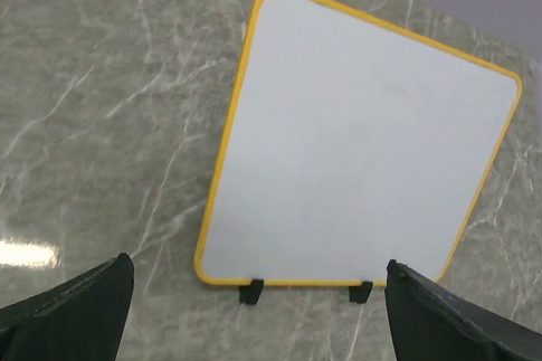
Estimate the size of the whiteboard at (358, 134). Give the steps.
True size ≈ 27.7 cm
Edge pixels: (309, 284), (395, 27)
Size in the image = √((395 − 309)² + (284 − 27)²) = 271 px
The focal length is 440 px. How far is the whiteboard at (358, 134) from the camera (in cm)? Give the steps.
Depth = focal length × true size / size in the image = 440 × 27.7 / 271 = 45.0 cm
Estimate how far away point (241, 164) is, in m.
0.394
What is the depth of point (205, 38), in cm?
52.8
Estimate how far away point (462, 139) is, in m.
0.510
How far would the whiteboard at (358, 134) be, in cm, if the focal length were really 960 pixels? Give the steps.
Depth = focal length × true size / size in the image = 960 × 27.7 / 271 = 98.1 cm
